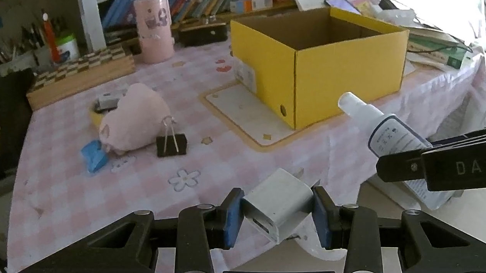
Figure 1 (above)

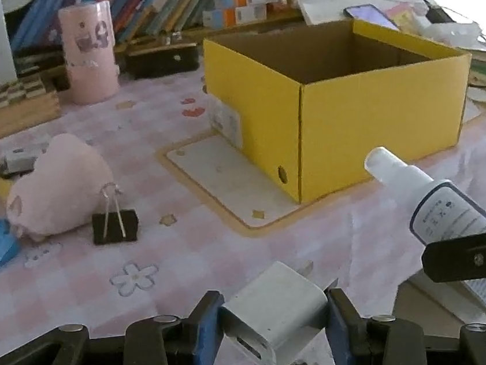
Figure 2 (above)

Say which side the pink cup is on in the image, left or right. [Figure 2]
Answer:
Left
